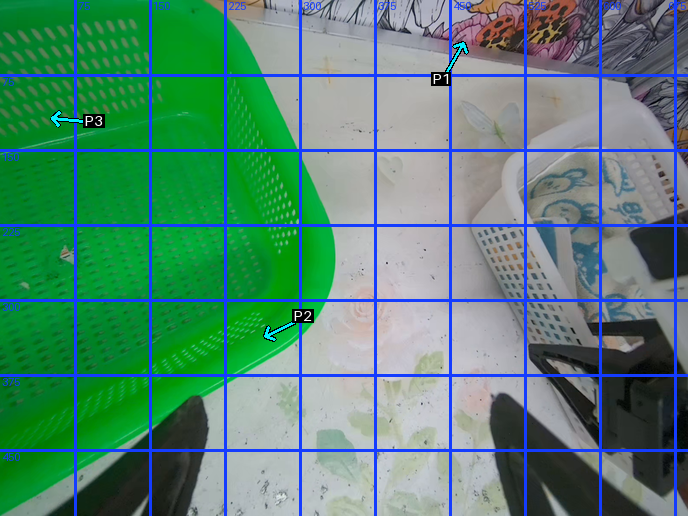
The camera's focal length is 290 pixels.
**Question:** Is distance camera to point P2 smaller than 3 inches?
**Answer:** No

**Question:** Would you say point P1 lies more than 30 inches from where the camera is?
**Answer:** No

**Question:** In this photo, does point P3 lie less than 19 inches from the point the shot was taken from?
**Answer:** Yes

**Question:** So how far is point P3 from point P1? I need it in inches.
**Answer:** The vector from point P3 to point P1 has a length of 20.6 inches.

